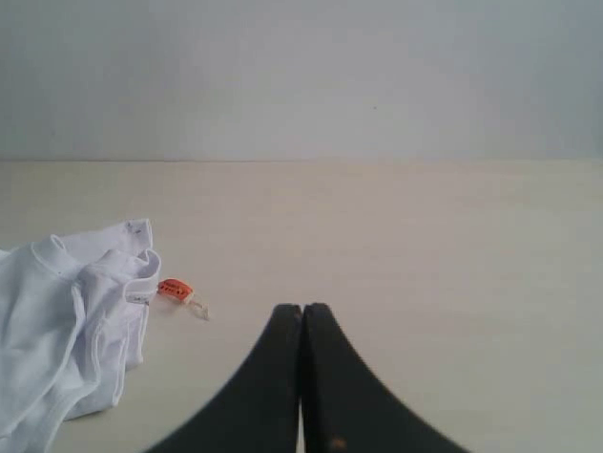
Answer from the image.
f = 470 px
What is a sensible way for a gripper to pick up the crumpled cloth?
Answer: Pinch a raised fold of the fabric and lift it slowly so it doesn't snag or slip.
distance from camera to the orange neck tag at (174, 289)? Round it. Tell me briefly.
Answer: Depth: 43 cm.
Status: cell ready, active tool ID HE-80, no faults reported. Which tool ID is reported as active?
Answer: HE-80
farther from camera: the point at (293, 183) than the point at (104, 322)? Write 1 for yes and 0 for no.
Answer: 1
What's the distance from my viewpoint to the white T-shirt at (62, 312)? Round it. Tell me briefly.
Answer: 39 cm or so.
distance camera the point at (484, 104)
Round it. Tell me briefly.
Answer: Somewhere near 63 cm.
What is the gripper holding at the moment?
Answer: Nothing
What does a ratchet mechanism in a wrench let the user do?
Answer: It lets them keep turning a fastener one way by swinging the handle back and forth without taking the tool off.
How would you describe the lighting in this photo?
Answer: The lighting is soft and rather dim, with no harsh shadows.
